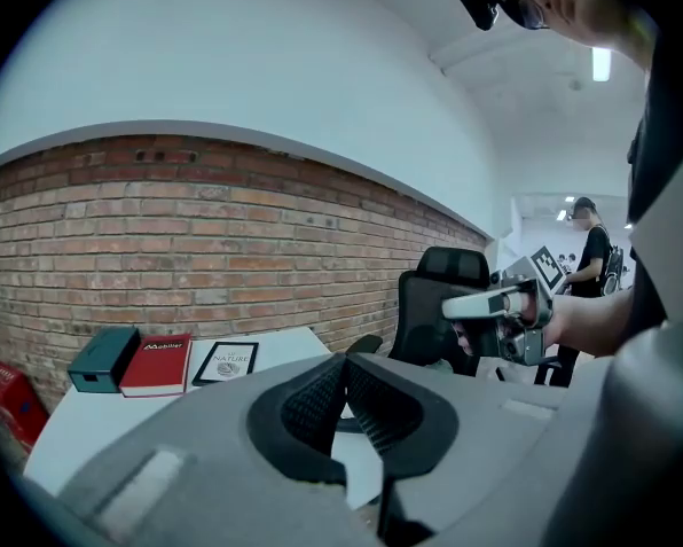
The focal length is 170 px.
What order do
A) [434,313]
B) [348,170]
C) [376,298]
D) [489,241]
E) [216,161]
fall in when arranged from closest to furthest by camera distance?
1. [216,161]
2. [348,170]
3. [434,313]
4. [376,298]
5. [489,241]

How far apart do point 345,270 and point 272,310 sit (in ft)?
1.197

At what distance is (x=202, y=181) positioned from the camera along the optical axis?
0.436 meters

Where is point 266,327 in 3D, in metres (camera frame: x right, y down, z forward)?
(-0.296, 0.214, 0.636)

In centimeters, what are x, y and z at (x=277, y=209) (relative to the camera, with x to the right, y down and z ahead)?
(-23.4, -23.6, 59.1)

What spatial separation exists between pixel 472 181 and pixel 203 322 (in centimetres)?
204.2

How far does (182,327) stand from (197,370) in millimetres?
215

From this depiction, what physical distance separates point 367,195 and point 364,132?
28.8 centimetres

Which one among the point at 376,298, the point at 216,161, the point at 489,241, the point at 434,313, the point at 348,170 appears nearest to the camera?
the point at 216,161

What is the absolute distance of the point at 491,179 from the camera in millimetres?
1573

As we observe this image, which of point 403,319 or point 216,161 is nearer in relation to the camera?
point 216,161

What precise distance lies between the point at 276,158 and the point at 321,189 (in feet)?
0.697

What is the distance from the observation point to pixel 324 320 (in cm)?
77.6

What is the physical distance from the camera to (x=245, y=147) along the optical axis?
1.584 feet

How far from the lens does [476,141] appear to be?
123.2 centimetres

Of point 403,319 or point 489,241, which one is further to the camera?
point 489,241

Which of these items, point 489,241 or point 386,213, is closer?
point 386,213

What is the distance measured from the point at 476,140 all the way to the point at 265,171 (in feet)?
6.733

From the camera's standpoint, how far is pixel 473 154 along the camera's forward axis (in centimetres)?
119.9

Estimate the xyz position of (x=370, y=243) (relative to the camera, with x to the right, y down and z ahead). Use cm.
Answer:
(14.7, -15.0, 85.3)

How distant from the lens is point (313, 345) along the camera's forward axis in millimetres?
595

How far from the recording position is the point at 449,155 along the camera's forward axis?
949 millimetres

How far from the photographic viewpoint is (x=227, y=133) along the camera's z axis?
0.375 metres
